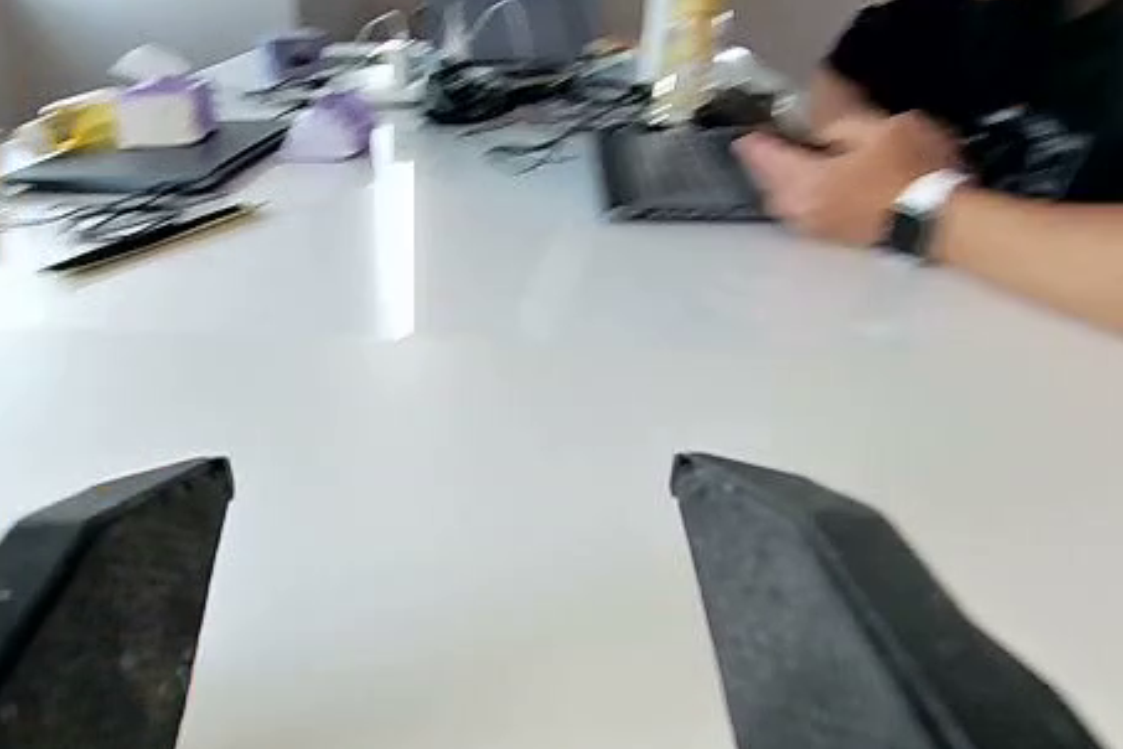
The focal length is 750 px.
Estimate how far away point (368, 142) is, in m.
0.807
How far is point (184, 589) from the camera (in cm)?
8.8
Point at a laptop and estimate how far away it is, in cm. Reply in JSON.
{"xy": [55, 174], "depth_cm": 71.4}
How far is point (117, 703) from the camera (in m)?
0.072
